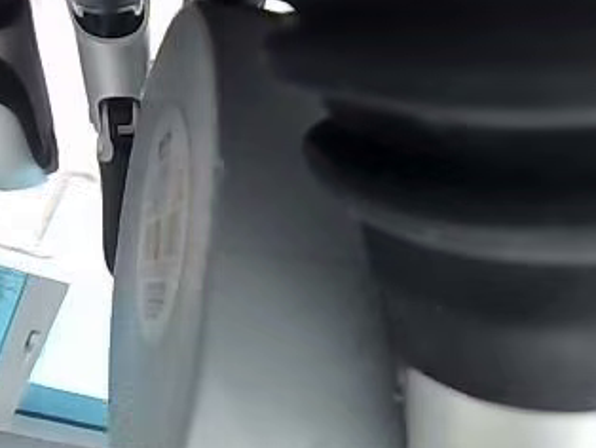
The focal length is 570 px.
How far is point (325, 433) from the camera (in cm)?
7.5
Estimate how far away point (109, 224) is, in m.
0.157
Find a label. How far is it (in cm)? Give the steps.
Position in the image: (167, 173)
Endpoints: (157, 339), (171, 108)
Size in the image = √((171 − 157)² + (339 − 108)²) = 231 px
Physical size ≈ 3.7 cm
Distance = focal length × physical size ÷ size in the image = 570 × 3.7 ÷ 231 = 9.1 cm
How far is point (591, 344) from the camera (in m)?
0.055
